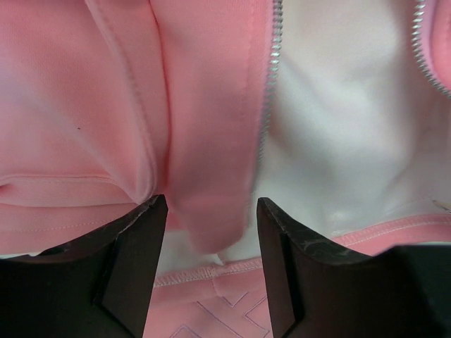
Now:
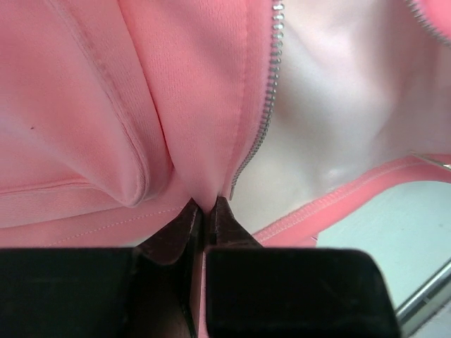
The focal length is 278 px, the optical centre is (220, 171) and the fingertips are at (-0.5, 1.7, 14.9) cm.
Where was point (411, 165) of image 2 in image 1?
[440, 224]
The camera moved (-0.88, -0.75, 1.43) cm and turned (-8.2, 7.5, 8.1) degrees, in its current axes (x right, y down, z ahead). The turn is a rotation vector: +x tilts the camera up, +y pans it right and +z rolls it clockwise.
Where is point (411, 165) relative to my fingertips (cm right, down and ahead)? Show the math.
Same point in image 1: (440, 224)
Lens distortion: small
With the camera's turn undone = (440, 224) rotated by (8.2, -7.5, -8.1) degrees = (387, 155)
Shift in x = 387 − 411 = -24 px
Pixels from centre = 387 − 220 = 167 px
Depth = (focal length × move right − pixels from centre × move ahead) / shift = (278 × (-0.88) − 167 × 1.43) / (-24) = (-244.64 − 238.81) / (-24) = -483.45 / (-24) = 20.1 cm
Right of the camera ≈ 14.0 cm
Down from the camera ≈ -0.4 cm
From the fingertips = (right, down, depth) − fingertips = (14.0, -0.4, 20.1) − (-0.5, 1.7, 14.9) = (14.5, -2.1, 5.2) cm
Between the fingers? no
